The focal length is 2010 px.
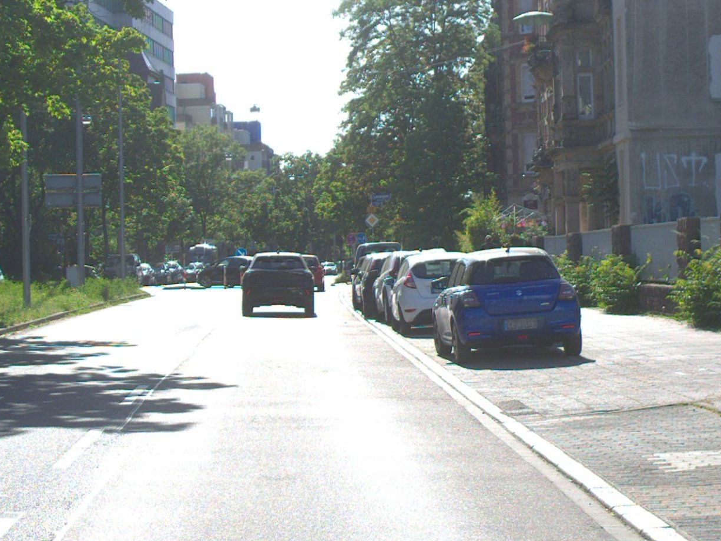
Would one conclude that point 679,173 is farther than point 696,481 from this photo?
Yes

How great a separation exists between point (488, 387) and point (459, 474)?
29.5 feet

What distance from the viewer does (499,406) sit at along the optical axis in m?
20.2

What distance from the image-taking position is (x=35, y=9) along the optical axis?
33095mm

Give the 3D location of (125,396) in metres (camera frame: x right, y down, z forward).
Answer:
(-2.45, 1.30, 20.92)

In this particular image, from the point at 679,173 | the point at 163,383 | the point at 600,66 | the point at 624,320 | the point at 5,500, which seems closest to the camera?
the point at 5,500

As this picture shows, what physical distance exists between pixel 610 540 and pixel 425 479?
2.78m

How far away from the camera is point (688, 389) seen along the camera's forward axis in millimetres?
20797

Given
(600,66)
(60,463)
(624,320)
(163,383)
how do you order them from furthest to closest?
(600,66) > (624,320) > (163,383) > (60,463)

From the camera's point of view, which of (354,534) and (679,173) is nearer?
(354,534)

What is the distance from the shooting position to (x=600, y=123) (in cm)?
6229

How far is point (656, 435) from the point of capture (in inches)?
654

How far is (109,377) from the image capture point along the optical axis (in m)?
24.1

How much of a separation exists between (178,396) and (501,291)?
7184 mm

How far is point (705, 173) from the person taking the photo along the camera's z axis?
2167 inches

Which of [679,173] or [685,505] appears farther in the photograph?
[679,173]

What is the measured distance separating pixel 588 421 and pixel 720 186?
3780 cm

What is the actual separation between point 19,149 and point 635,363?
21.0 meters

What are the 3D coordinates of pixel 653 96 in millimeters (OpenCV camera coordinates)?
(7977, -4708, 55077)

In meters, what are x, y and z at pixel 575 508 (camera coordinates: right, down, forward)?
(1.31, 1.44, 12.30)

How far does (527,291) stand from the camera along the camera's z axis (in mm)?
27075

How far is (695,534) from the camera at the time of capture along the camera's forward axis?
435 inches

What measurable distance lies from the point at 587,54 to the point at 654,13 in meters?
7.19
